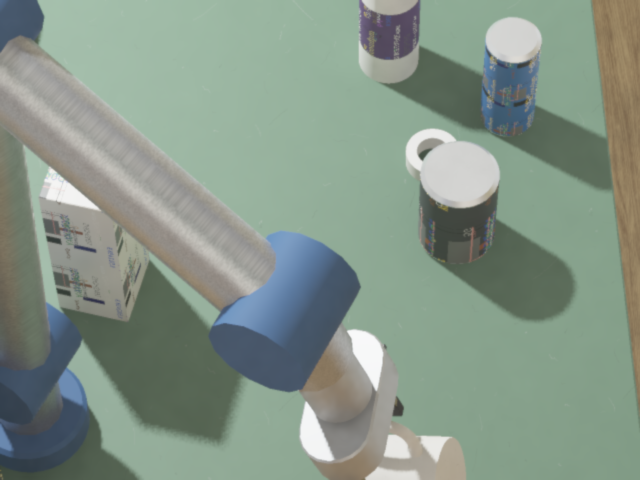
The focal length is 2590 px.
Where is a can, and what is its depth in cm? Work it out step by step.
Position in the image: (510, 76)
Opposite edges: (483, 74), (537, 79)
Size in the image = √((537 − 483)² + (79 − 74)²) = 54 px
True size ≈ 5.3 cm
Depth = focal length × true size ÷ size in the image = 2590 × 5.3 ÷ 54 = 254.2 cm
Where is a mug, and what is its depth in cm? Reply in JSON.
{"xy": [419, 457], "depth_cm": 209.8}
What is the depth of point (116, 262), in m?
2.363
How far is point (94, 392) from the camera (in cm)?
241.8
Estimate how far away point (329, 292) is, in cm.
186.4
